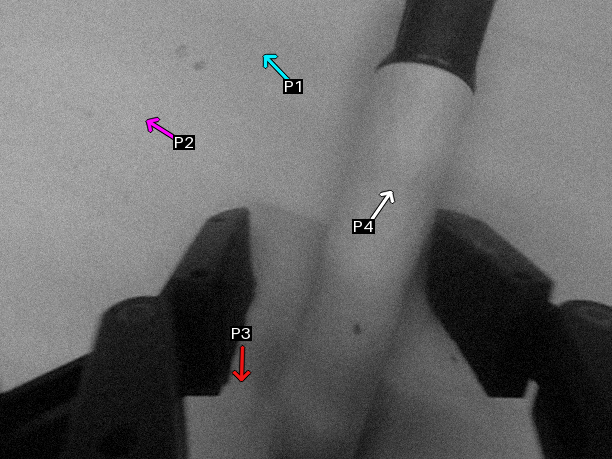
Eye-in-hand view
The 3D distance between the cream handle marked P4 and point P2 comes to 0.069 m.
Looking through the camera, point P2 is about 0.111 m away.
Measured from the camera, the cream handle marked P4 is 0.082 m away.
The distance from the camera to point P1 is 0.112 m.
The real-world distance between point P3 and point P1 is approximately 0.086 m.
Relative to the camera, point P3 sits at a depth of 0.108 m.
